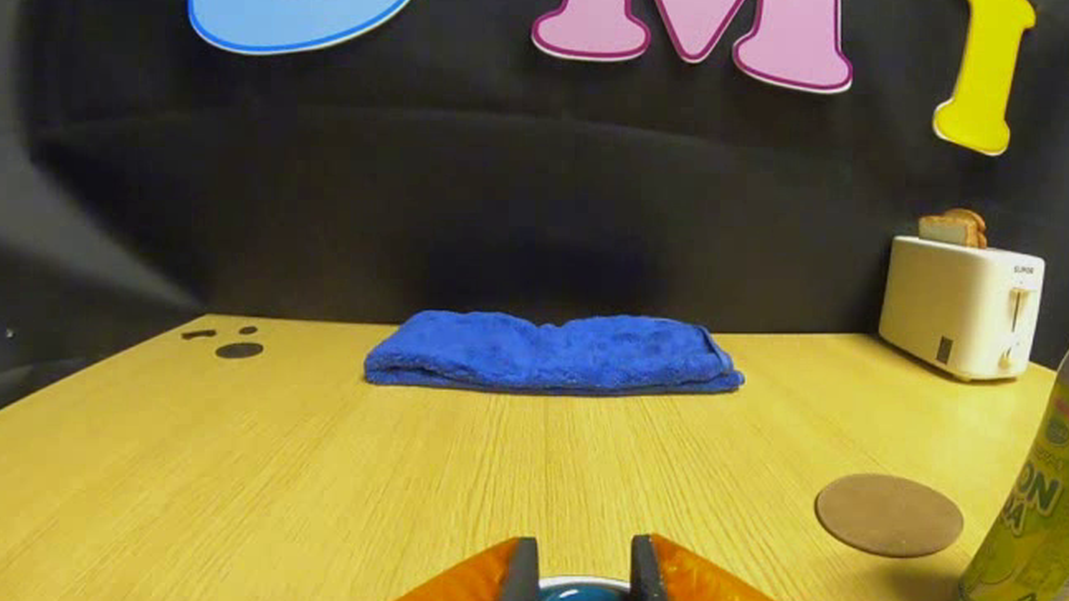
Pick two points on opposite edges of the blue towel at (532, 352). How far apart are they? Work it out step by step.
Actual size ≈ 34.3 cm
Opposite edges: (376, 349), (731, 358)
Apparent size = √((731 − 376)² + (358 − 349)²) = 355 px
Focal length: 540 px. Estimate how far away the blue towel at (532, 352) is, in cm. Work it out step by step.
Depth = focal length × actual size ÷ apparent size = 540 × 34.3 ÷ 355 = 52.2 cm
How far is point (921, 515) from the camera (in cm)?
24.4
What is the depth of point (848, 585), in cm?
19.4
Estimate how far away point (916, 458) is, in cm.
32.8
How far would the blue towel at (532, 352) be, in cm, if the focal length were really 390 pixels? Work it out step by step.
Depth = focal length × actual size ÷ apparent size = 390 × 34.3 ÷ 355 = 37.7 cm
